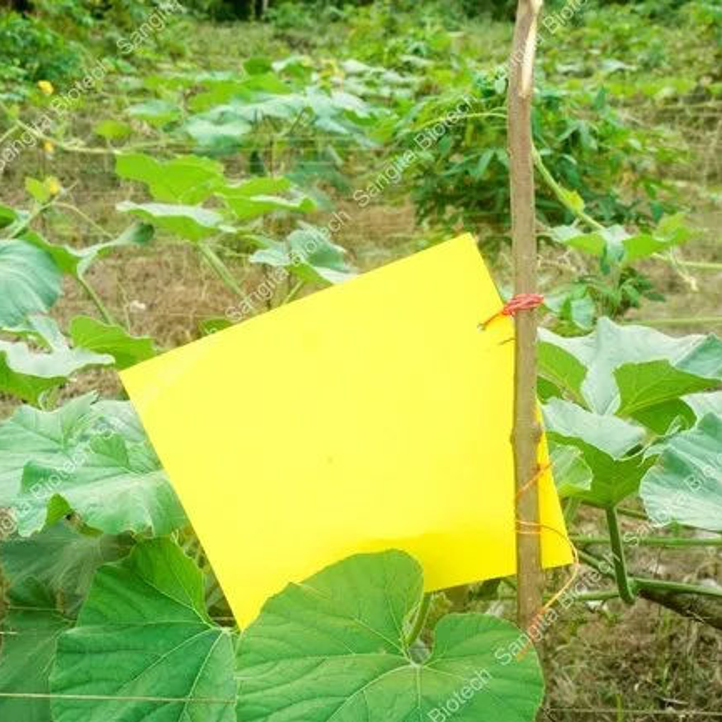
Input: How far away does the green leaf at pixel (377, 691) sit from the point where this was shot? No need to be exact. Say it as you would aloud.
Output: One thousand seventy-one millimetres.
Input: Which is the more faraway one, the plant stem at pixel (619, 557) or the red string tie at pixel (516, 305)?
Output: The plant stem.
Input: Camera-wise, the point at (287, 324) or the point at (704, 362), which is closer?
Output: The point at (287, 324).
Input: What is the Euclidean distance between the plant stem at pixel (619, 557) and the red string tie at pixel (516, 305)? No need to be exact. Say it as you would aloud.
Output: Two hundred ninety-five millimetres.
Input: Can you tell how far the yellow sticky trap card at pixel (349, 432) is from the camera? No need to be exact. Say it as you would aloud.
Output: One thousand one hundred forty-five millimetres.
Input: Depth estimate for the point at (406, 377), please. No need to be exact. Say it as you would aloud.
Output: One thousand one hundred fifty millimetres.
Input: Estimate the camera's range to the point at (404, 521). No need to be exact. Say it as you would aloud.
Output: One thousand one hundred thirty-nine millimetres.
